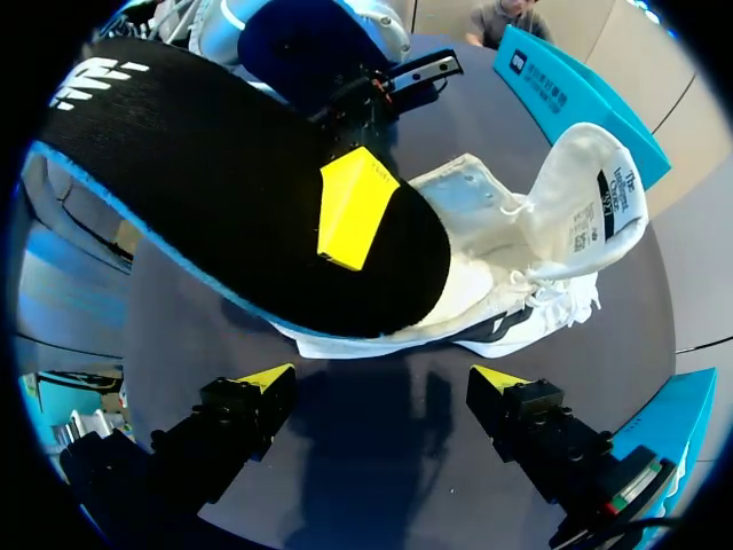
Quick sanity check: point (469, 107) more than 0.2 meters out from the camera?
yes
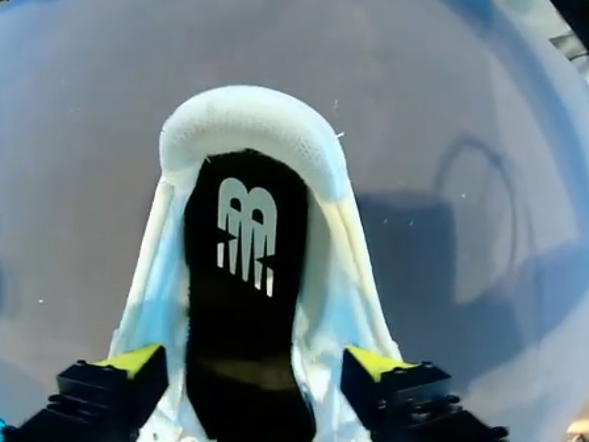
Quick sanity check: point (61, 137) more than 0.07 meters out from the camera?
yes
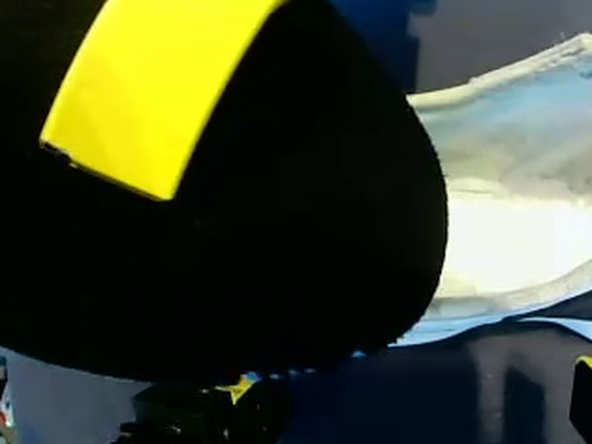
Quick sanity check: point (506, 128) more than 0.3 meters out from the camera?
no
